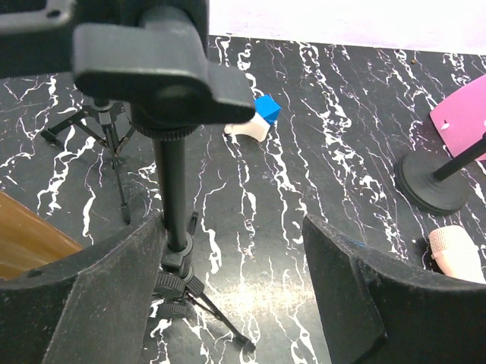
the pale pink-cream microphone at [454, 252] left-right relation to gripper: Right
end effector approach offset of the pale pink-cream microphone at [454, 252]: 8 cm
